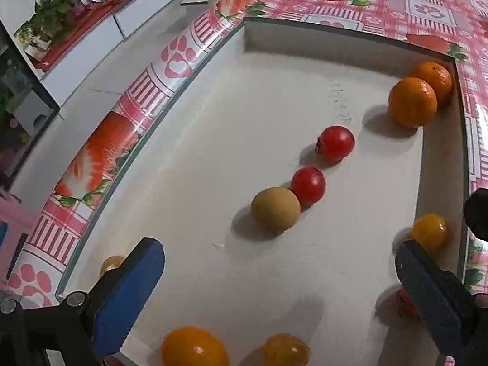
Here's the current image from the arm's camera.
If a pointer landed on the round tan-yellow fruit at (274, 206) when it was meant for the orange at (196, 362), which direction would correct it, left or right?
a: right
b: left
b: left

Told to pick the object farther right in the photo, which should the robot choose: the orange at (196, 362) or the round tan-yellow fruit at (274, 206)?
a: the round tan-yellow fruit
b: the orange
a: the round tan-yellow fruit

